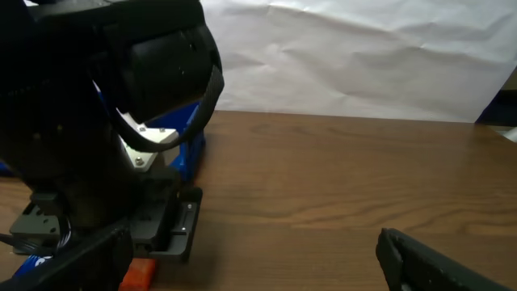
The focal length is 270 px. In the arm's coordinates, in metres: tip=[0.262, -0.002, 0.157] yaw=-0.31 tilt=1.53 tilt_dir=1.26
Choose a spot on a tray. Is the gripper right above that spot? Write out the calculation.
Tray: at (187, 153)
Going straight down, the gripper lands: below the picture
Error right in the picture ≈ -0.093 m
Error up in the picture ≈ 0.233 m
Picture right, in the arm's axes = (cos(yaw), sin(yaw)) = (cos(-0.31), sin(-0.31)) = (0.952, -0.305)
Picture up, in the arm's axes = (-sin(yaw), cos(yaw)) = (0.305, 0.952)
Move = error right * picture right + error up * picture up = -0.093 * (0.952, -0.305) + 0.233 * (0.305, 0.952) = (-0.017, 0.250) m
Target = tip + move = (0.262, -0.002) + (-0.017, 0.250) = (0.245, 0.248) m
Length of the move = sqrt((-0.017)^2 + 0.250^2) = 0.251 m
Lined up (within 0.02 m)? 0.251 >= 0.02, so no
